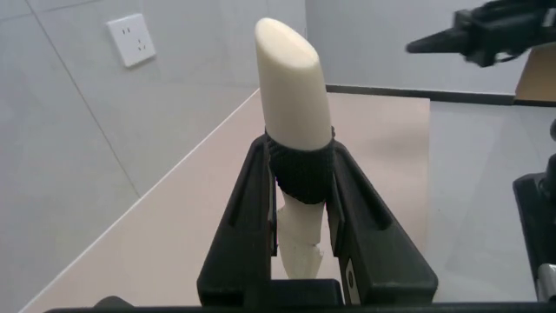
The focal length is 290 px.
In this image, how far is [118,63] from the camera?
22.88 inches

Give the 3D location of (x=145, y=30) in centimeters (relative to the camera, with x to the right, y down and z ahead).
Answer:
(-28.9, -28.2, 62.1)

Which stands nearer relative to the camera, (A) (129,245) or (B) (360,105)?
(A) (129,245)

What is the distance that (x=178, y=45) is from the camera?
2.353ft

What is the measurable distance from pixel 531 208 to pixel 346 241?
562mm

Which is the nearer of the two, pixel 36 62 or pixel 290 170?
pixel 290 170

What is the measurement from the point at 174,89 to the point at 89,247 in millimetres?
407

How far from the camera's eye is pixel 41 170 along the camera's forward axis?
49.0 cm

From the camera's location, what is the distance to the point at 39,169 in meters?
0.487

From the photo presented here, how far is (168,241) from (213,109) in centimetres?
45.8

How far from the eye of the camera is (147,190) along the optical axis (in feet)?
2.297

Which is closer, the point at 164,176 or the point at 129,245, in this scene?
the point at 129,245

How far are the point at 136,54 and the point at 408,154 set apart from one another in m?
0.670

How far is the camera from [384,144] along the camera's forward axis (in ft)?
2.466

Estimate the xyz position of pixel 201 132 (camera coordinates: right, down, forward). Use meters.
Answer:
(-0.230, -0.083, 0.859)

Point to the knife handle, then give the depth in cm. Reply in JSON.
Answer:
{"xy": [291, 87], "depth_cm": 7.5}

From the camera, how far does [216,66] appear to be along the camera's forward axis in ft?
2.851

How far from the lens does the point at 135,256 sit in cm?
54.7
